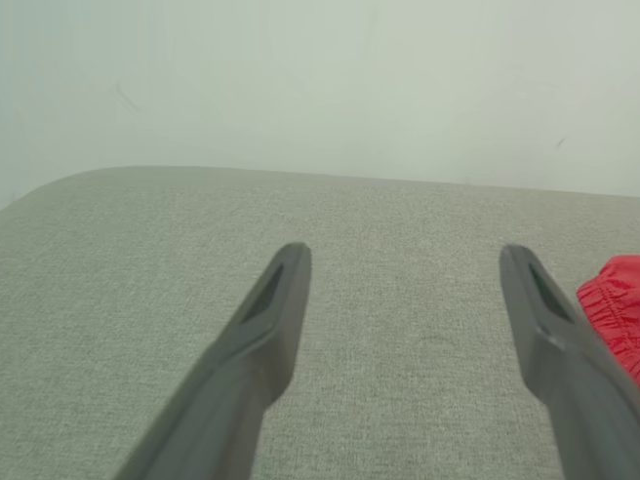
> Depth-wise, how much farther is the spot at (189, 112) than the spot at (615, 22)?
12.6 centimeters
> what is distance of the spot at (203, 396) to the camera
7.3 centimeters
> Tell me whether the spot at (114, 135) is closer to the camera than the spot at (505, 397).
nope
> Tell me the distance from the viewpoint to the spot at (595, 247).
34.0 centimeters
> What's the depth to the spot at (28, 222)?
41.1 centimeters
